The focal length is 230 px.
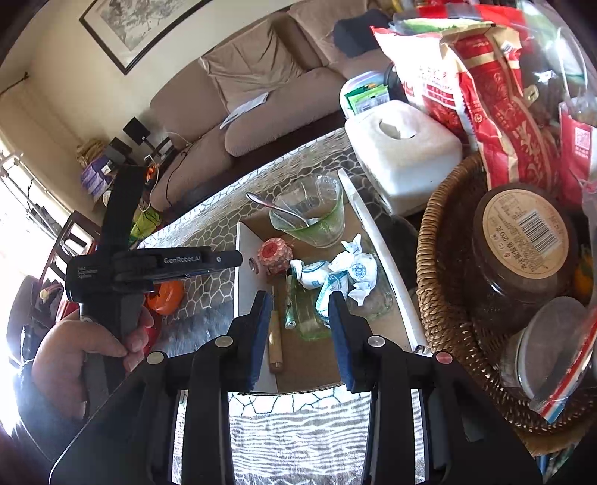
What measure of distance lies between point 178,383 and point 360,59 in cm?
127.2

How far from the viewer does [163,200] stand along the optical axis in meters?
1.134

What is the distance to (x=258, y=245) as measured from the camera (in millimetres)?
361

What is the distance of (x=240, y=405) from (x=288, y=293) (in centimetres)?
16.8

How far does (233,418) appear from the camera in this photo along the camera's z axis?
0.229 meters

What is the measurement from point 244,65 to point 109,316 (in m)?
1.436

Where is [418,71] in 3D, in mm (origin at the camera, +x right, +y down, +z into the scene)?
(154, -213, 202)

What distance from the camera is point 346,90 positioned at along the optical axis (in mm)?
344

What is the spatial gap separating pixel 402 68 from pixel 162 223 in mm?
1589

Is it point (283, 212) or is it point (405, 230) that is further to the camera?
point (283, 212)

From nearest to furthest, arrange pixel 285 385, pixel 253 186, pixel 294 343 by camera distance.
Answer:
pixel 285 385
pixel 294 343
pixel 253 186

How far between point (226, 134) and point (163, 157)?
30.38 inches

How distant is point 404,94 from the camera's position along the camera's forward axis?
312mm

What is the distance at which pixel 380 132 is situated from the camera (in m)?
0.267

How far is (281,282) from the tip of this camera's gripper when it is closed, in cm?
19.5

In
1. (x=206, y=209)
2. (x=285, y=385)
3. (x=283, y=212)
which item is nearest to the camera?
(x=285, y=385)

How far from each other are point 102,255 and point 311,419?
0.814ft

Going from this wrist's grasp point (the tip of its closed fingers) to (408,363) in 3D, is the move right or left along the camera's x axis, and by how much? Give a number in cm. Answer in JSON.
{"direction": "right", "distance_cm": 3.9}

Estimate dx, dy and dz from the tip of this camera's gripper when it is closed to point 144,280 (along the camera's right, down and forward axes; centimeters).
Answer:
(-10.7, -0.9, 0.5)

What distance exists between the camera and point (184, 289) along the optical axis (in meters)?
0.432

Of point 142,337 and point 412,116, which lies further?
point 412,116

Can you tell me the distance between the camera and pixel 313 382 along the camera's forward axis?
219 mm

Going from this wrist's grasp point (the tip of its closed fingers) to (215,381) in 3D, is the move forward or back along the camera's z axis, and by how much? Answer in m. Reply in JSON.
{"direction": "back", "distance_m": 0.072}

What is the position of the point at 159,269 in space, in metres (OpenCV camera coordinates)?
(-0.095, 0.020, 0.139)

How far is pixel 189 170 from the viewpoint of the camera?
105.4 cm

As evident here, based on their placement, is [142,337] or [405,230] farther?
[405,230]

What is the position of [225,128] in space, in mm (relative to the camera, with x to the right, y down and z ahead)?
(-378, -590, 1072)
